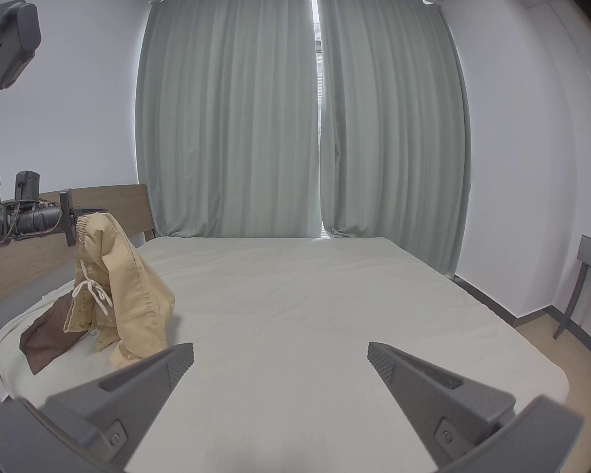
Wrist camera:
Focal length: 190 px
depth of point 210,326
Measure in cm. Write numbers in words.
forty-seven centimetres
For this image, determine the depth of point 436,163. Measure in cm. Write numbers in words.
one hundred twenty-nine centimetres
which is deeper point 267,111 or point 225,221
point 225,221
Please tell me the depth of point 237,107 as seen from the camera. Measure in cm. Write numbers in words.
one hundred twenty-one centimetres
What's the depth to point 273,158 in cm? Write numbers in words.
one hundred thirty-three centimetres
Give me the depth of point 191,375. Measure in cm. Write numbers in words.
thirty-one centimetres
